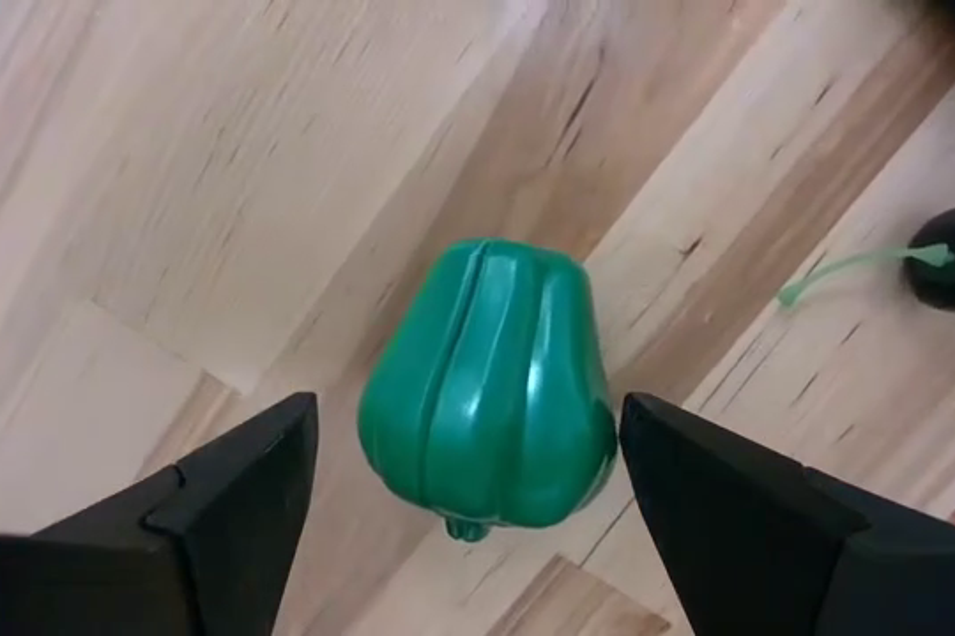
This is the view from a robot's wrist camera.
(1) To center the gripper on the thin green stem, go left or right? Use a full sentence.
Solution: In this image, the thin green stem sits on the gripper's right.
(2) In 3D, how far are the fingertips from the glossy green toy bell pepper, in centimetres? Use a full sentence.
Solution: The distance from the fingertips to the glossy green toy bell pepper is 1.6cm.
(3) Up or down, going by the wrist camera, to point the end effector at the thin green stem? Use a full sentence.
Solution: In my own camera frame, to point at the thin green stem I have to go up.
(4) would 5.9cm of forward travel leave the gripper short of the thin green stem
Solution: No.
